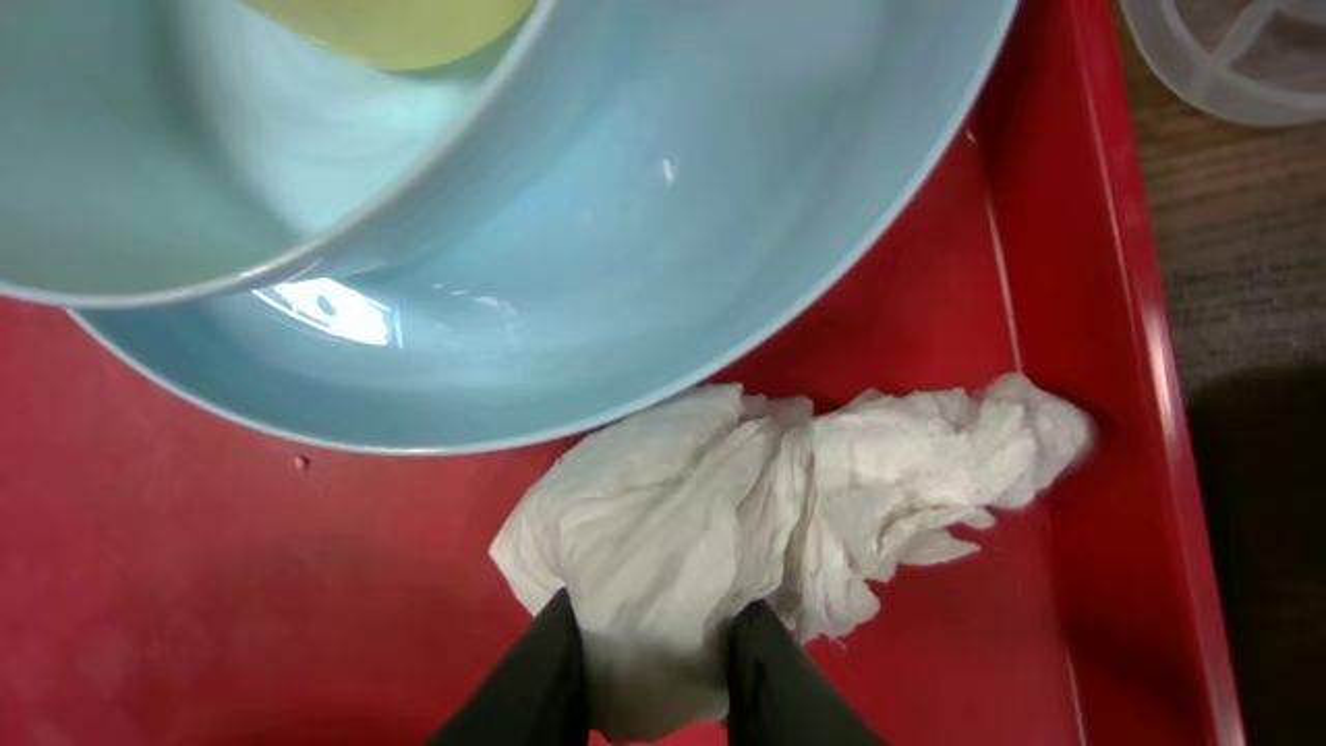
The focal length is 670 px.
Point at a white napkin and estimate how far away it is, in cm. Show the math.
Location: (734, 500)
Edge pixels: (718, 386), (869, 616)
Apparent size = sqrt((869 - 718)**2 + (616 - 386)**2) = 275 px
True size ~ 4.1 cm
Depth = focal length * true size / apparent size = 670 * 4.1 / 275 = 10.0 cm
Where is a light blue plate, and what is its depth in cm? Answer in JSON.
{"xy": [748, 156], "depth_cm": 11.5}
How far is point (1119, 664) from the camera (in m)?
0.102
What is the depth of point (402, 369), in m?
0.121
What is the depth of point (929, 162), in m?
0.091
